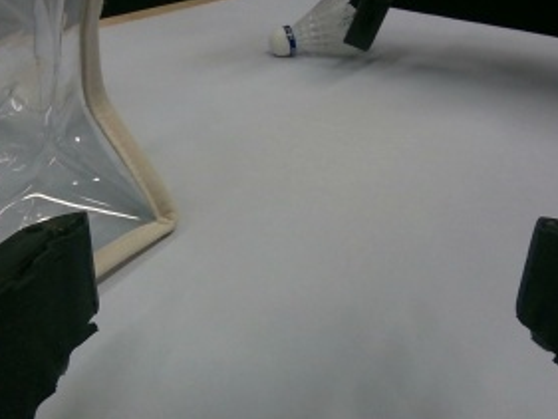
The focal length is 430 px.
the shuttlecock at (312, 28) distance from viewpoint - 42 cm
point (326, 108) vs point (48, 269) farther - Point (326, 108)
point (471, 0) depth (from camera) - 65 cm
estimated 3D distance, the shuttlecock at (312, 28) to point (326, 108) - 14 cm
